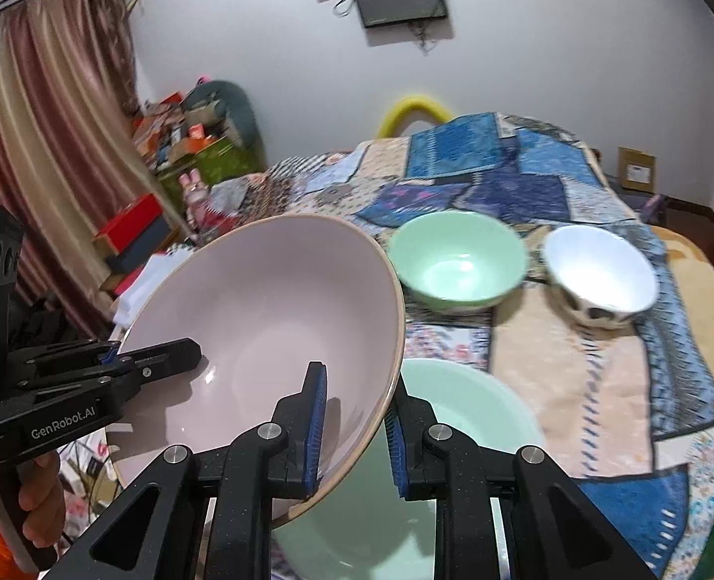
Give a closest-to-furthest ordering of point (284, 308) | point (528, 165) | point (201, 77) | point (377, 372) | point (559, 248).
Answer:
point (377, 372) → point (284, 308) → point (559, 248) → point (528, 165) → point (201, 77)

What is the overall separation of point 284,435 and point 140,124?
228.5 centimetres

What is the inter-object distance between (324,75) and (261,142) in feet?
1.934

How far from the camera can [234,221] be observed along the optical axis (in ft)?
3.174

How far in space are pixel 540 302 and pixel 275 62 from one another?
5.666 feet

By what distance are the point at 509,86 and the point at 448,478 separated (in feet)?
5.393

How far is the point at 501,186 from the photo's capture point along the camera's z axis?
0.486 metres

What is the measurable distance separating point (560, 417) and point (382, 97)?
1.584 metres

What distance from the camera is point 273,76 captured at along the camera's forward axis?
53.42 inches

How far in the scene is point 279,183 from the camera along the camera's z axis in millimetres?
1026

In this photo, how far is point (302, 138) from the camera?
161.3cm

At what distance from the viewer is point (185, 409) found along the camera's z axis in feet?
0.475

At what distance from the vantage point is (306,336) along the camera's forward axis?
0.159m

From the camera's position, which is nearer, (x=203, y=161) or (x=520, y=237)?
(x=520, y=237)

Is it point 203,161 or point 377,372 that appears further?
point 203,161

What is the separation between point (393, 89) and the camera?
130.4 centimetres

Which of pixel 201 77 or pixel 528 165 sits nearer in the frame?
pixel 528 165

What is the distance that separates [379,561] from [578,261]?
0.360 m

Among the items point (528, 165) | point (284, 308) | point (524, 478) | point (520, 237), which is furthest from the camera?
point (528, 165)

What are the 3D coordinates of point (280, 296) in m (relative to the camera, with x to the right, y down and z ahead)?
(-0.043, 0.004, 0.170)

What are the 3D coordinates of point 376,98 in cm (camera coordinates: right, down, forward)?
(10.4, -98.3, 135.7)

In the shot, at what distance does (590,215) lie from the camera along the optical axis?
400mm

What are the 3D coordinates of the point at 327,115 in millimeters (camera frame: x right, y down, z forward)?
(-154, -956, 1483)
